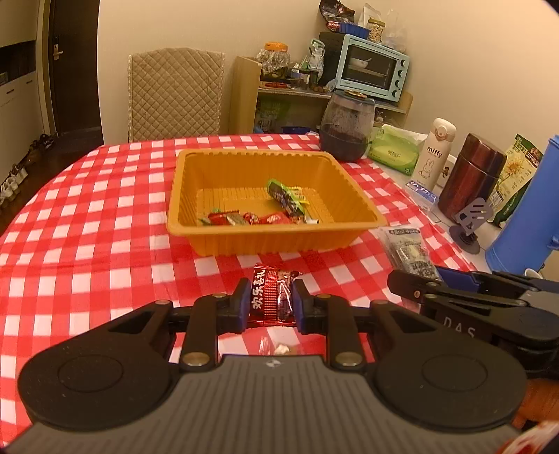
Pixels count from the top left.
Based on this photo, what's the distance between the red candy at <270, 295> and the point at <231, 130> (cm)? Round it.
133 centimeters
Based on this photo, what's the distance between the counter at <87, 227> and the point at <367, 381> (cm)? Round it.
40 centimeters
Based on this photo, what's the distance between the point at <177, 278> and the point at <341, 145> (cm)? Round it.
47 centimeters
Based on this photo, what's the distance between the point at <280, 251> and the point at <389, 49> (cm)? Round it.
130 centimeters
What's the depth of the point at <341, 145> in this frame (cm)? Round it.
58 centimeters
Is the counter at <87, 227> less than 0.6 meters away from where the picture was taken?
yes
